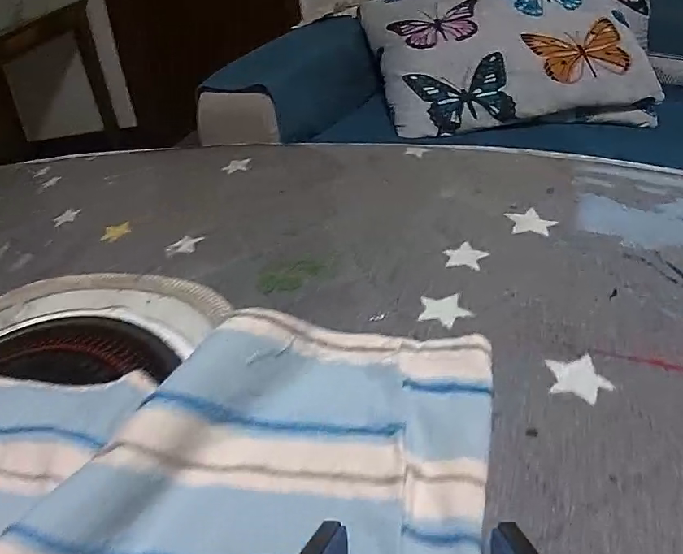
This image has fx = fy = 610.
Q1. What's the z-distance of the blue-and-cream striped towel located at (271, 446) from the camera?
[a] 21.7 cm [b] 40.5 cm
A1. [a] 21.7 cm

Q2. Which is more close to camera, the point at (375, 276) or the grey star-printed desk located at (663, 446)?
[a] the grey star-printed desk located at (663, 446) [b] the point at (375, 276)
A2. [a] the grey star-printed desk located at (663, 446)

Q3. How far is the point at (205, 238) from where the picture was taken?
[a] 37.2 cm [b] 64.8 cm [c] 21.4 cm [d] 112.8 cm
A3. [a] 37.2 cm

